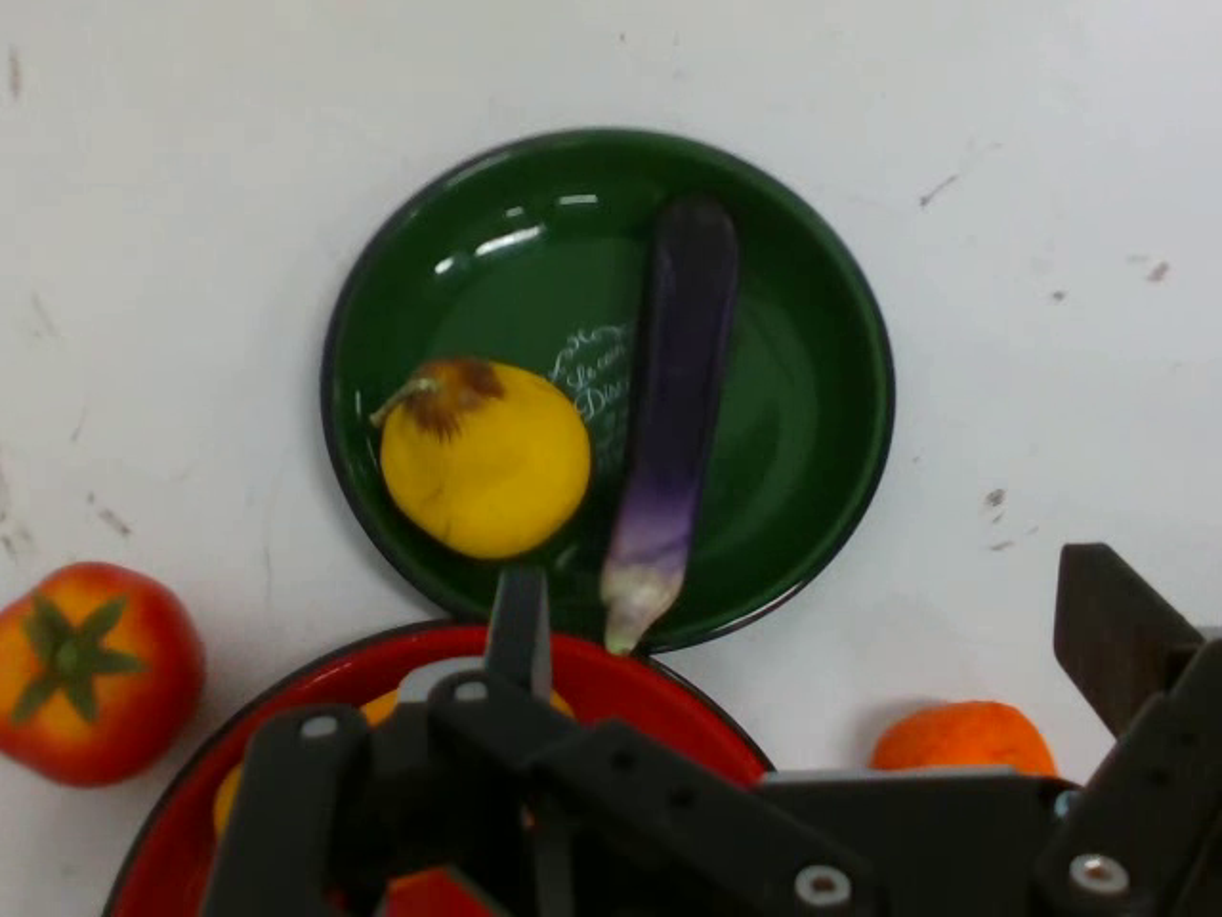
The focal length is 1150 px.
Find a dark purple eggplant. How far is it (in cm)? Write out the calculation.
Pixel: (684, 325)
Endpoints: (631, 420), (714, 433)
Size in pixels = sqrt((714 - 631)^2 + (433 - 420)^2) = 84 px
True size ≈ 3.2 cm
Depth = focal length * true size / size in pixels = 1150 * 3.2 / 84 = 43.8 cm
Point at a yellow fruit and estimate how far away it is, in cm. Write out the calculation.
Pixel: (485, 444)
Endpoints: (416, 525), (549, 385)
Size in pixels = sqrt((549 - 416)^2 + (525 - 385)^2) = 193 px
True size ≈ 7.0 cm
Depth = focal length * true size / size in pixels = 1150 * 7.0 / 193 = 41.7 cm
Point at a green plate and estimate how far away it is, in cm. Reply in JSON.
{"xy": [510, 262], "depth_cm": 49.7}
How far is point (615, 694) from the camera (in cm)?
40.5
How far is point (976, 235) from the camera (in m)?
0.51
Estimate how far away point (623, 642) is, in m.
0.40
